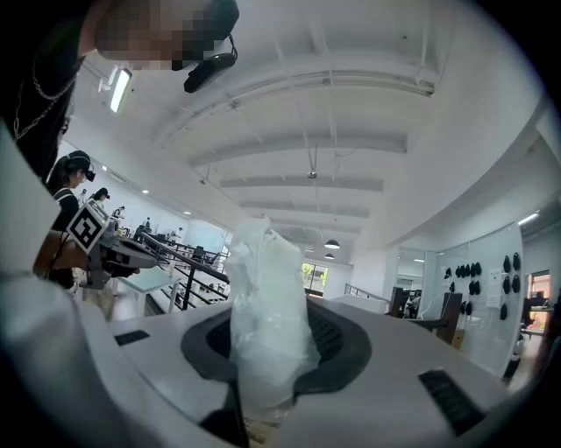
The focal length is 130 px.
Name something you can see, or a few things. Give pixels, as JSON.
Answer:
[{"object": "crumpled white tissue", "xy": [268, 306]}]

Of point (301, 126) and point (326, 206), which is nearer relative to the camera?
point (301, 126)

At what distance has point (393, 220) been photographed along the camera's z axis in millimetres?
2353

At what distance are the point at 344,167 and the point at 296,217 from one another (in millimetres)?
3476

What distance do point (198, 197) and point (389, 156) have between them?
5.75 meters

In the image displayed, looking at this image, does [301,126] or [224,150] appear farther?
[224,150]

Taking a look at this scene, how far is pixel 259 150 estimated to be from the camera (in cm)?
268.9

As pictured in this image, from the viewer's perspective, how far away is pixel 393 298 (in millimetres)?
1710

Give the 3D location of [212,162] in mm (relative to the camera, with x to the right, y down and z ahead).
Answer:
(-1899, -1784, 3275)

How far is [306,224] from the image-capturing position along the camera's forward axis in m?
6.13

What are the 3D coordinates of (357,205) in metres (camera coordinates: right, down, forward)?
(2.606, -0.700, 4.107)

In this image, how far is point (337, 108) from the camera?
5.158 ft

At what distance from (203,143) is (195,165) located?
1.01 metres

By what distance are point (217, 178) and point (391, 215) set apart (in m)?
5.39

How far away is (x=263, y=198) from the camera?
527.1 cm

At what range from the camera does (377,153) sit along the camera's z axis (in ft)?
7.00

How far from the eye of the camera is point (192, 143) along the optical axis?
2812mm

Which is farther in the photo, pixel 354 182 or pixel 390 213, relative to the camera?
pixel 354 182
